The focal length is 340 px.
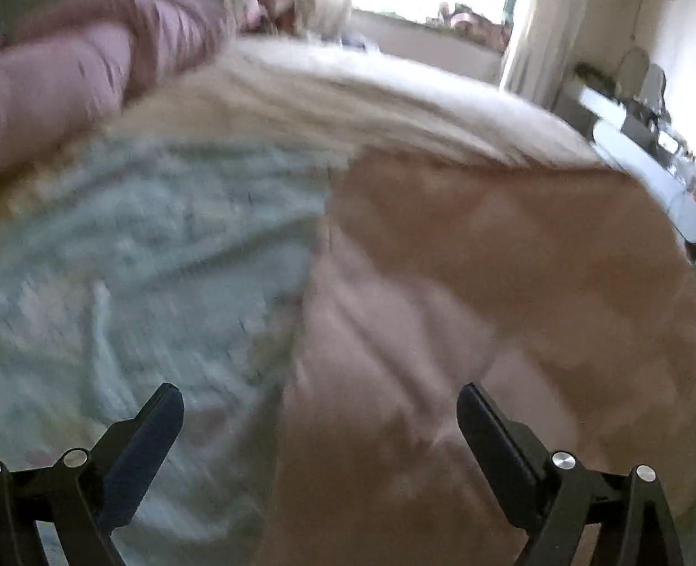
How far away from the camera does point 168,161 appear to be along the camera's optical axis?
0.394 metres

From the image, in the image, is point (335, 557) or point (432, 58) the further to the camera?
point (432, 58)

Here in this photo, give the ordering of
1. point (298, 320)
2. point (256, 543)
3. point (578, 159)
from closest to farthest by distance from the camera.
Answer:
point (256, 543)
point (298, 320)
point (578, 159)

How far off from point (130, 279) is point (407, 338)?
0.239 meters

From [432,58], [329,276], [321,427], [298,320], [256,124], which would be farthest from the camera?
[432,58]

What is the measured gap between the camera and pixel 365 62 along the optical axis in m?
1.078

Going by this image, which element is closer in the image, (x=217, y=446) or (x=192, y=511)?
(x=192, y=511)

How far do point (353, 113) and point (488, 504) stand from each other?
2.129 ft

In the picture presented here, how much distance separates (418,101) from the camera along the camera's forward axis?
0.760 metres

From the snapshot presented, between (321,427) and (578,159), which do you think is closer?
(321,427)

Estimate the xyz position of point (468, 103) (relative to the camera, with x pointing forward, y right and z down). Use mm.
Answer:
(880, 368, -531)

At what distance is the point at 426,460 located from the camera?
188mm

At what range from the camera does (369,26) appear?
2.008 meters

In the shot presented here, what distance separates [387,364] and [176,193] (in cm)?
30.0

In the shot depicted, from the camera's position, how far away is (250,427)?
0.193m

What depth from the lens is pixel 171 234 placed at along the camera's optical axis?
12.00 inches

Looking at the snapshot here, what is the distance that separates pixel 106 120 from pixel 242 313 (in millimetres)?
530

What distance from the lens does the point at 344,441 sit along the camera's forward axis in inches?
7.66

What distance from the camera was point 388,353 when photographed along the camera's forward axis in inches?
9.57

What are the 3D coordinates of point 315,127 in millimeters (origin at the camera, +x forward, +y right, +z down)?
(529, -50, -259)

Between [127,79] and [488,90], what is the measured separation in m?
1.335

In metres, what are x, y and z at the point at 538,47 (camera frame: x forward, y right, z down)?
(1.817, 1.469, -1.752)

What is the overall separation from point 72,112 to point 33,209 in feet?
0.693
